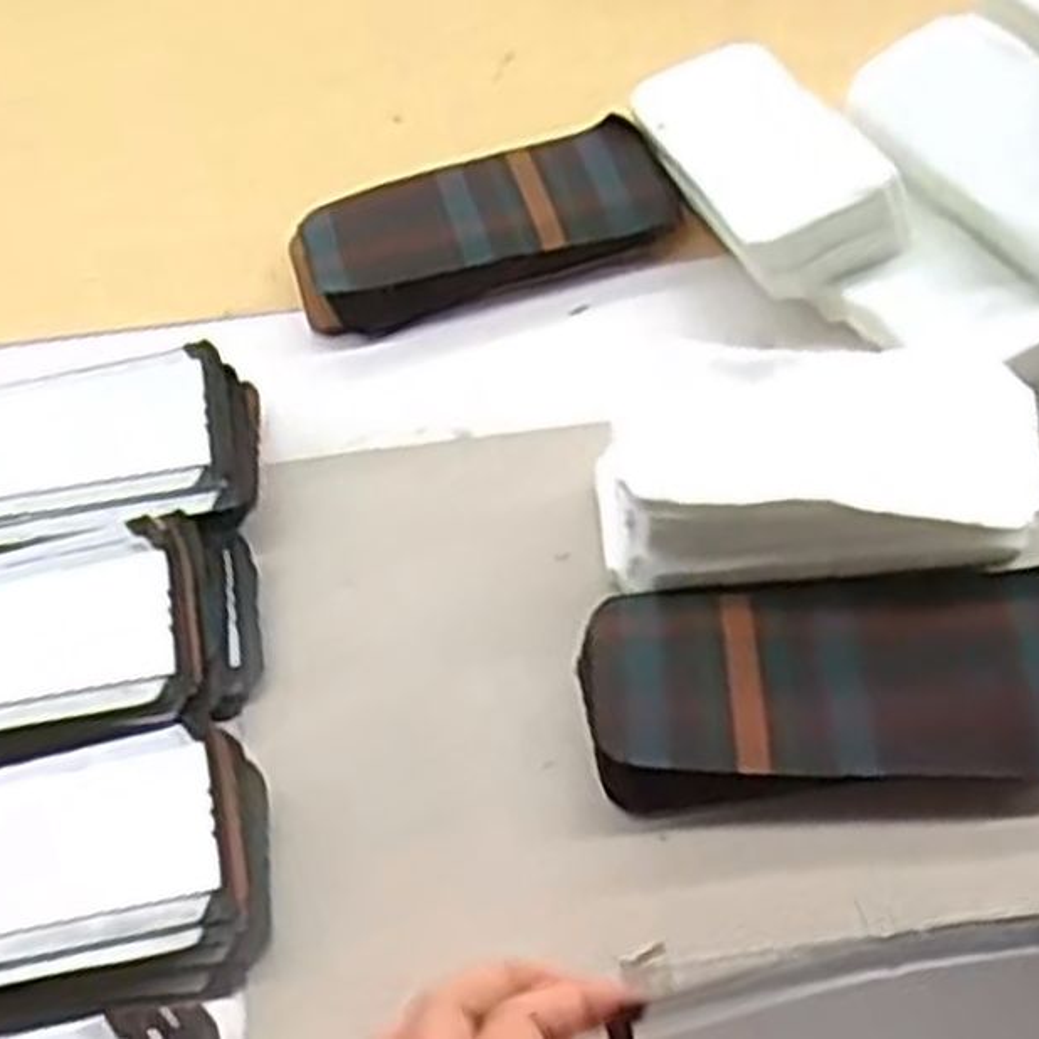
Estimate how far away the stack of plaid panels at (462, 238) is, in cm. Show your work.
Edge pixels: (298, 288), (663, 166)
Physical size ~ 18.2 cm
Apparent size = sqrt((663 - 298)**2 + (288 - 166)**2) = 385 px
Focal length ~ 1320 px
Distance = focal length * physical size / apparent size = 1320 * 18.2 / 385 = 62.4 cm
